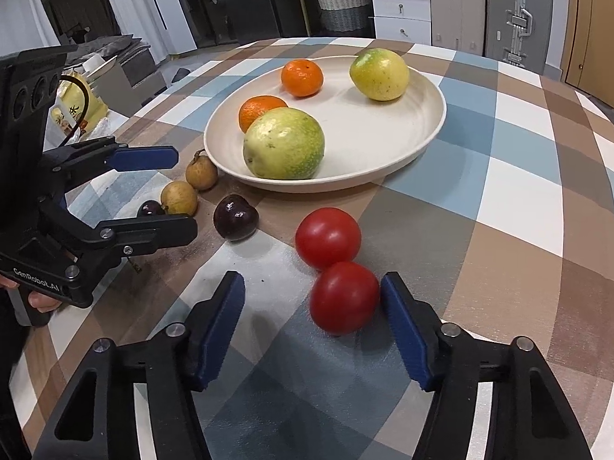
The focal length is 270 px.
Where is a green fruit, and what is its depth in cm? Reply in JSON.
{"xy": [284, 143], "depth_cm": 16.5}
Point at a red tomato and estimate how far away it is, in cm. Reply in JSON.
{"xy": [343, 302], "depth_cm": 11.4}
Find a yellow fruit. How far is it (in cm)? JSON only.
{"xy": [179, 197], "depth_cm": 18.9}
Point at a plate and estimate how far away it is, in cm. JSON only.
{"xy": [373, 139], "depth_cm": 22.0}
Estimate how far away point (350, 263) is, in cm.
12.8
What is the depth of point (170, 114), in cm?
36.6
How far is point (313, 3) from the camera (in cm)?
172.7
